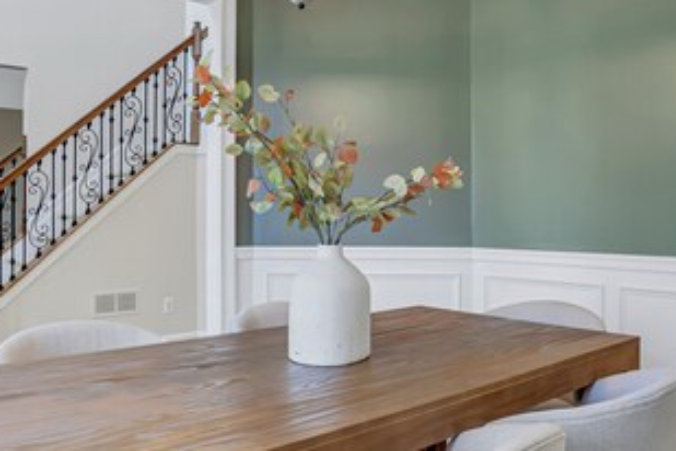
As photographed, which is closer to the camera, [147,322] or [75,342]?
[75,342]

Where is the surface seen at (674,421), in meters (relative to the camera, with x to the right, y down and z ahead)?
(0.72, 0.42, 1.43)

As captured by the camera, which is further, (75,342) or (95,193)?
(95,193)

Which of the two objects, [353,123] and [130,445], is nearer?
[130,445]

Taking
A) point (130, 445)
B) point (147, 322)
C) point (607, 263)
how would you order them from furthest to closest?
point (147, 322)
point (607, 263)
point (130, 445)

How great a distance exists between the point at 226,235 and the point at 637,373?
2.48 m

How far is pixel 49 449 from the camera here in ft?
3.69

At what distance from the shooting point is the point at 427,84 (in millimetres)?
3886

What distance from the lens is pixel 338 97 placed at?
3858 mm

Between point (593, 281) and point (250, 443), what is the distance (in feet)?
8.73

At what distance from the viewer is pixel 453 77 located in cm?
390

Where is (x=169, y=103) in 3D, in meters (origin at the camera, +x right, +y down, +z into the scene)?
(-1.47, -1.06, 5.63)

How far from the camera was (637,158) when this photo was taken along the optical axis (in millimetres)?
3225

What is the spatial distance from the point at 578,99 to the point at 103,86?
5.15 meters

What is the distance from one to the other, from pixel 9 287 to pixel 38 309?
0.85 feet

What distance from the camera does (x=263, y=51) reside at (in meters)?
3.86

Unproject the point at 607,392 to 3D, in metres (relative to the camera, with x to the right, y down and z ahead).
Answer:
(0.76, 0.47, 1.89)

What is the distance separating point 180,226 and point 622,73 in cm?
353

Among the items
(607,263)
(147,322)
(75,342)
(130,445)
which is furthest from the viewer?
(147,322)

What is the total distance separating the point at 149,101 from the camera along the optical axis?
5841mm

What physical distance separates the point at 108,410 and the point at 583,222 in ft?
9.01

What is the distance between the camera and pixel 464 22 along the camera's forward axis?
154 inches

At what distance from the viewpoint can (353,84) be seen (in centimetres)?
387
